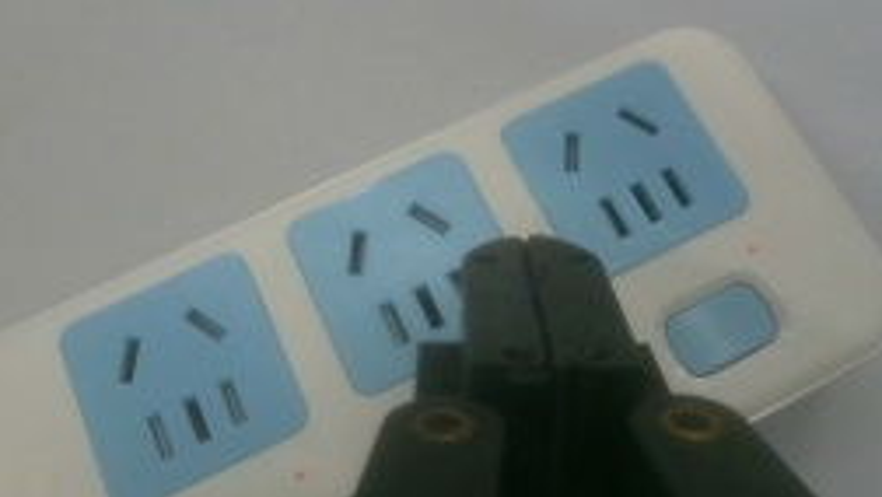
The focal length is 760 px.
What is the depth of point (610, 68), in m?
0.143
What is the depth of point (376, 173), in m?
0.137
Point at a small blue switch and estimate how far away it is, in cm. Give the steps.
Location: (722, 323)
Endpoints: (672, 353), (769, 304)
Apparent size = √((769 - 672)² + (353 - 304)²) = 109 px
True size ≈ 1.9 cm
Distance = focal length · true size / apparent size = 760 · 1.9 / 109 = 13.2 cm
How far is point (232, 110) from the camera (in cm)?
17.5
